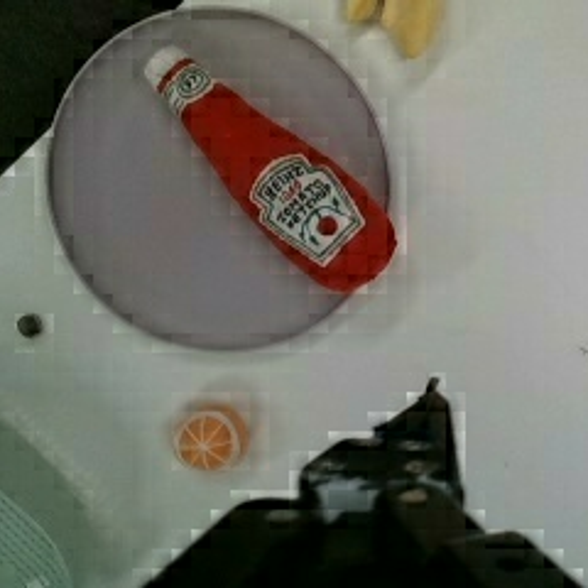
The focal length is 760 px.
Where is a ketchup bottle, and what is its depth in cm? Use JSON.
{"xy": [275, 204], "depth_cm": 50.8}
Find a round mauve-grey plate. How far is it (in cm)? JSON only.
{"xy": [111, 246], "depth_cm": 57.6}
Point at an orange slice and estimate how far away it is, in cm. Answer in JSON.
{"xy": [209, 437], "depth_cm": 54.8}
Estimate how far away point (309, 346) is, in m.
0.572
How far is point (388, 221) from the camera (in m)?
0.532
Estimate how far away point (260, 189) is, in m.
0.510
